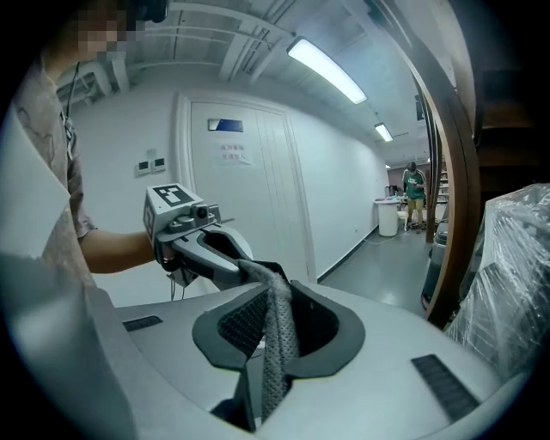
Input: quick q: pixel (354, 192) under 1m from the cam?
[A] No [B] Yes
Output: A
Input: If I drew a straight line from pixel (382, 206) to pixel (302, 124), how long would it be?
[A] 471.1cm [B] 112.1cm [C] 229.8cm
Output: C
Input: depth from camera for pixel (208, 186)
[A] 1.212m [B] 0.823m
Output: B
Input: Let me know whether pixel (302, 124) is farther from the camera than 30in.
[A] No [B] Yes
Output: B
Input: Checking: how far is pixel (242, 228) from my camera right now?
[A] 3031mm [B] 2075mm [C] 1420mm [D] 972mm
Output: D
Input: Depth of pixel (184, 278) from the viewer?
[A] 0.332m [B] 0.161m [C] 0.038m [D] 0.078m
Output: B
